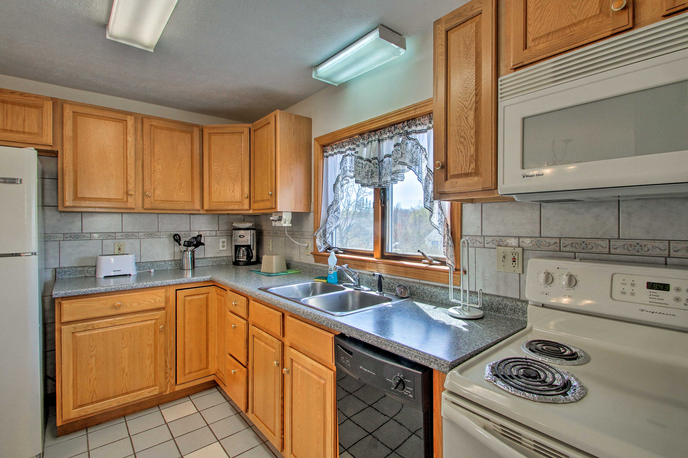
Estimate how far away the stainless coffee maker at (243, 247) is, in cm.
313.9
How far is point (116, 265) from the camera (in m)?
2.516
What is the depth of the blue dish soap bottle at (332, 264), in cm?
227.5
